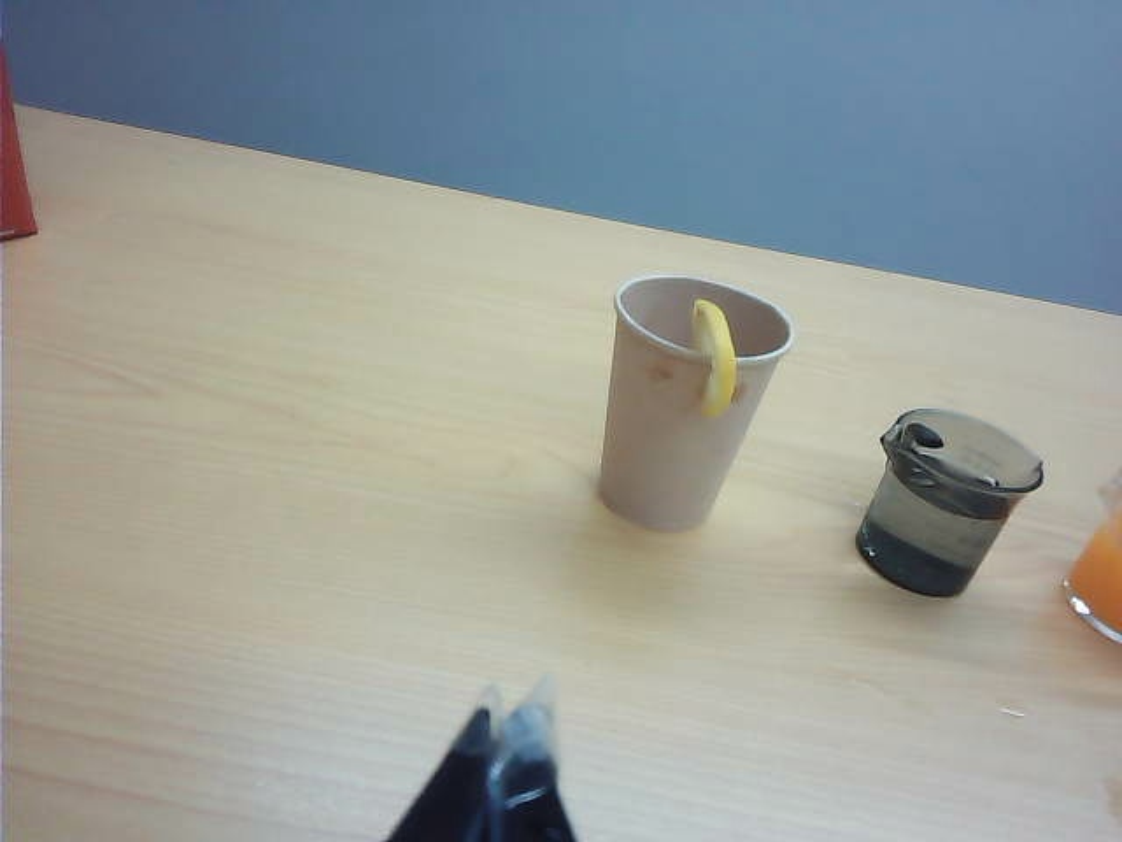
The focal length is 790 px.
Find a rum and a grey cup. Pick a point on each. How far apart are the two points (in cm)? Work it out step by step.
Rum: pixel (926, 535), depth ≈ 32.9 cm
Grey cup: pixel (949, 502), depth ≈ 31.8 cm
Offset across the image ≈ 1.5 cm
Depth offset = 32.9 - 31.8 = 1.1 cm
Straight-line distance = sqrt(offset across the image^2 + depth offset^2) = sqrt(1.5^2 + 1.1^2) = 1.9 cm
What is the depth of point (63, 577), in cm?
27.5
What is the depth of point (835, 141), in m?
0.648
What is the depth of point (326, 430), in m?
0.371
